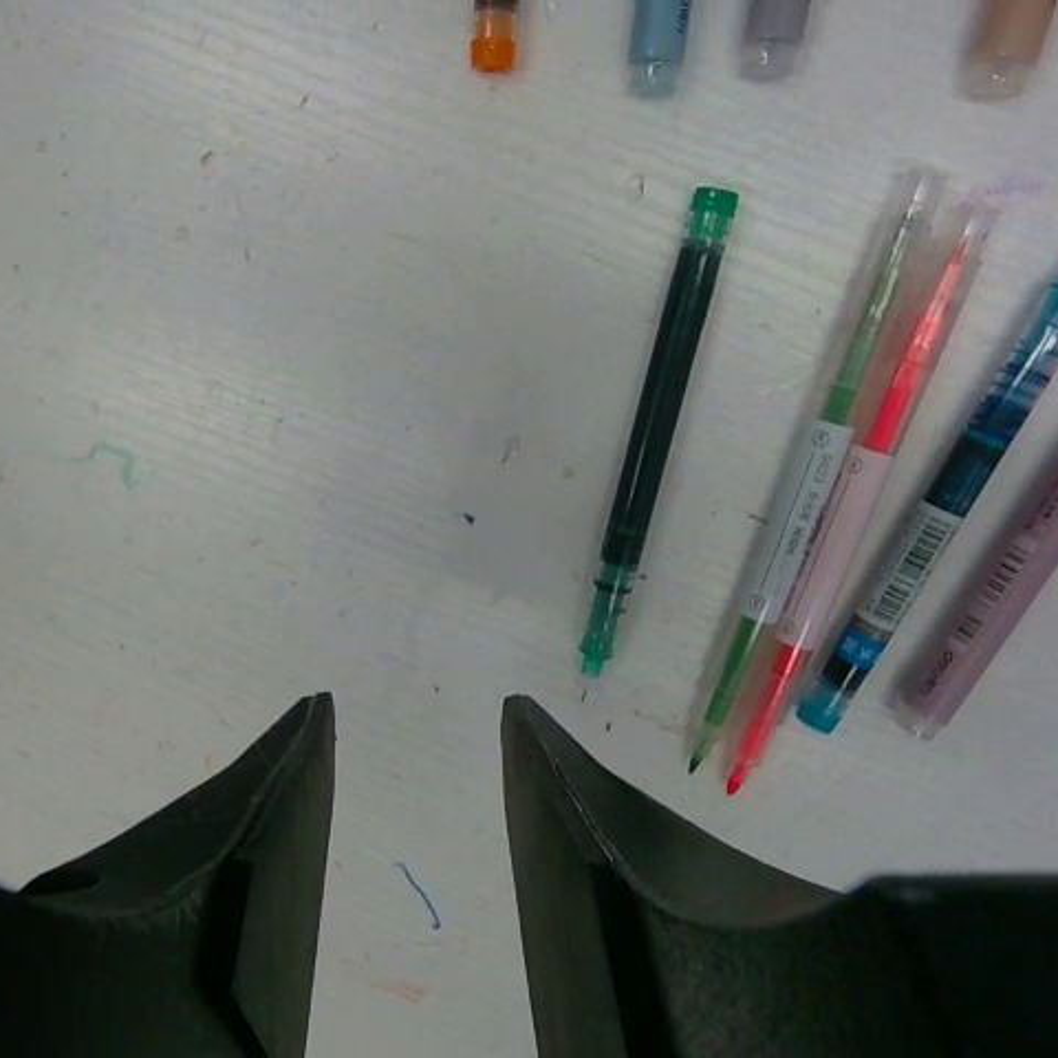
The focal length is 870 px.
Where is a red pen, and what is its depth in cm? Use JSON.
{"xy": [862, 474], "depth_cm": 18.8}
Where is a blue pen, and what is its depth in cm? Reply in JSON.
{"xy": [649, 65], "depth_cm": 17.7}
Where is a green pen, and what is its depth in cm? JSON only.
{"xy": [810, 474], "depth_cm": 19.1}
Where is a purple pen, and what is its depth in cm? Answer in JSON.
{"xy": [1030, 552], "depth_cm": 18.5}
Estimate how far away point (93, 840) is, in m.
0.27
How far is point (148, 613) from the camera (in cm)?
24.4
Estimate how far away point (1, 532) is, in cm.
24.6
